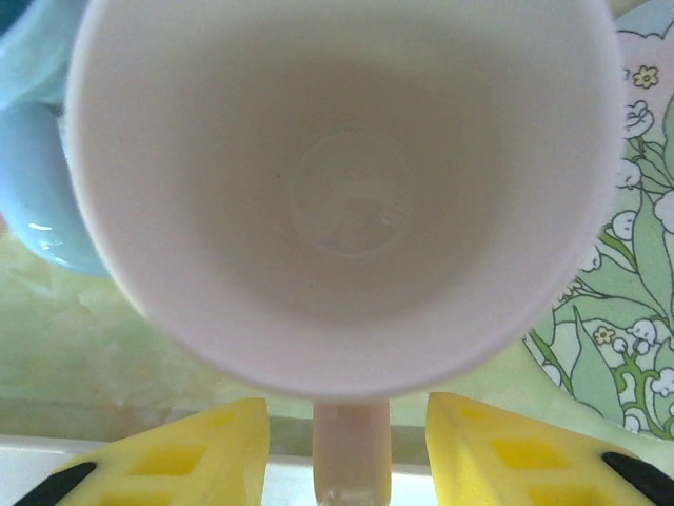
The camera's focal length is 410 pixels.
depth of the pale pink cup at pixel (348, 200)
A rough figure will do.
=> 6 in.
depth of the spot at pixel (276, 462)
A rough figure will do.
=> 7 in.
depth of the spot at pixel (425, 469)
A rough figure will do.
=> 6 in.
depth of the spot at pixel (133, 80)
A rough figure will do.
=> 3 in.
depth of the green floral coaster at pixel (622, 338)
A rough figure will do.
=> 6 in.
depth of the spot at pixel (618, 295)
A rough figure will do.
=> 6 in.
